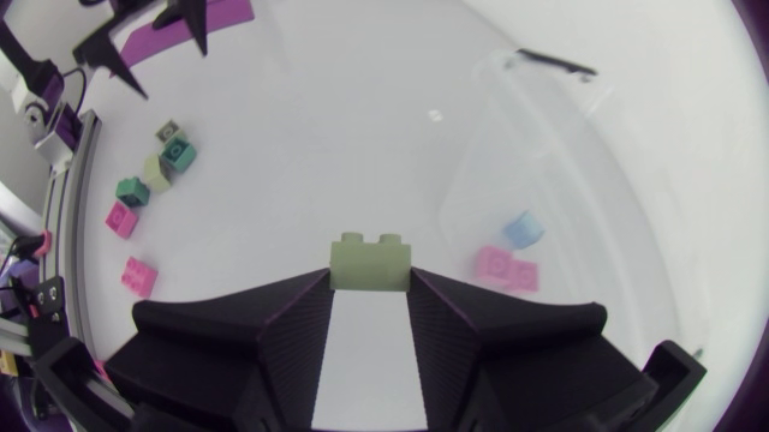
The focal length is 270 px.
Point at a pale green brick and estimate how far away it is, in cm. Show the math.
Location: (369, 263)
Endpoints: (329, 261), (410, 263)
Size in pixels = √((410 − 329)² + (263 − 261)²) = 81 px
Actual size ≈ 3.0 cm
Depth = focal length × actual size ÷ size in pixels = 270 × 3.0 ÷ 81 = 10.0 cm
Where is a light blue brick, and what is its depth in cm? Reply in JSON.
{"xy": [522, 228], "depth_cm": 14.6}
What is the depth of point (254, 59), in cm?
35.8
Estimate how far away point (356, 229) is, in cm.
25.8
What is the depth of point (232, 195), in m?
0.25
